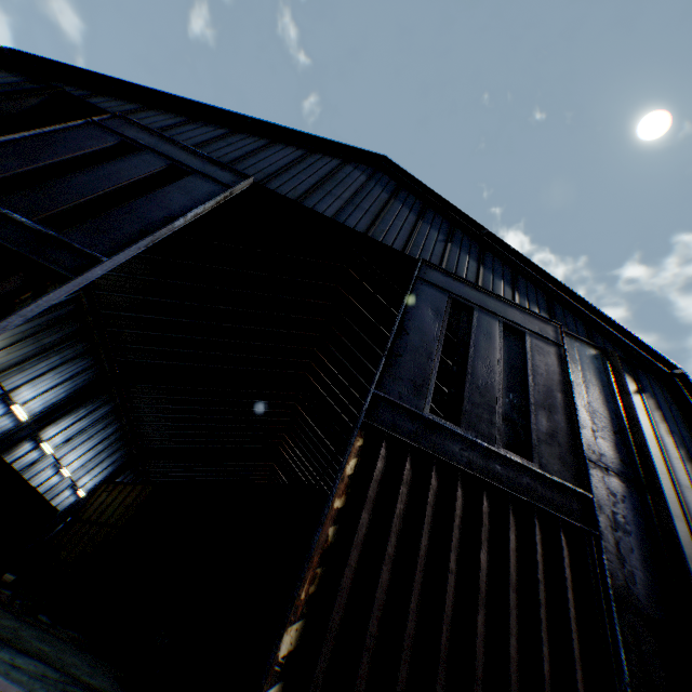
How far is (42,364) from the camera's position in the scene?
1855cm

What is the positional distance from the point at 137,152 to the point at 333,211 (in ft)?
18.6

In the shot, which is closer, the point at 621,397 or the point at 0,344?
the point at 621,397

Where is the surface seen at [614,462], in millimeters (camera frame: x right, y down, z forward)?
(5858, 2534, 7543)

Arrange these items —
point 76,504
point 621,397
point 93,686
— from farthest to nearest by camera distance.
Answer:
point 76,504 > point 621,397 > point 93,686

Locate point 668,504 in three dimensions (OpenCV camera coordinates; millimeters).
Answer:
(6763, 3319, 7250)

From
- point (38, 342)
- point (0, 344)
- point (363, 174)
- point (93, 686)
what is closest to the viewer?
point (93, 686)

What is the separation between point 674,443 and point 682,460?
0.44 meters

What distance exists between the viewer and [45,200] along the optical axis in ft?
24.1

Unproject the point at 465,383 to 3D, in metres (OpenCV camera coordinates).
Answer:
(2.60, 0.81, 7.52)

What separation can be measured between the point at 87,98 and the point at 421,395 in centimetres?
1383

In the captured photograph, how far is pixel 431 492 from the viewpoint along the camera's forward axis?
5.64 metres

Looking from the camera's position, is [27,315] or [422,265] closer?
[27,315]

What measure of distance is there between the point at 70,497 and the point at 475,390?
112 ft

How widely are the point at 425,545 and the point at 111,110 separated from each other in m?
14.8

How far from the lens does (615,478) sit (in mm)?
7246

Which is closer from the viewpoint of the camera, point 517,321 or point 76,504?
point 517,321

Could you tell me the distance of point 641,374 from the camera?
404 inches

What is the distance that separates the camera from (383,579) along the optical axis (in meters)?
4.63

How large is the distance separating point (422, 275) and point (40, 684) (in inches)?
397

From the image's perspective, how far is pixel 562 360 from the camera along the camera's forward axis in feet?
30.2

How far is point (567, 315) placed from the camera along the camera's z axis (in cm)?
1126

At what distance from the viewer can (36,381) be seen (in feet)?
61.7
